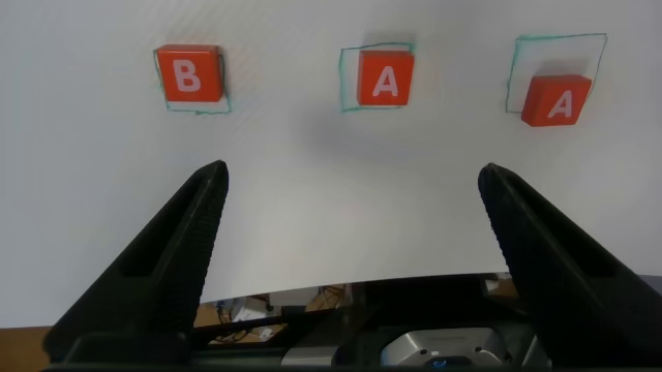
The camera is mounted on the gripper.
* **real distance the point at (81, 130) to the point at (391, 29):** 8 in
* **estimated 3D distance, the point at (619, 55) to the point at (553, 114):** 2 in
* **est. distance the point at (339, 159) to the point at (490, 26):** 5 in
* **camera-to-point at (490, 26) distance:** 8 in
* **the point at (391, 29) depth estimate:** 8 in
* **the point at (553, 114) camera distance:** 8 in
* **estimated depth of the point at (81, 130):** 8 in
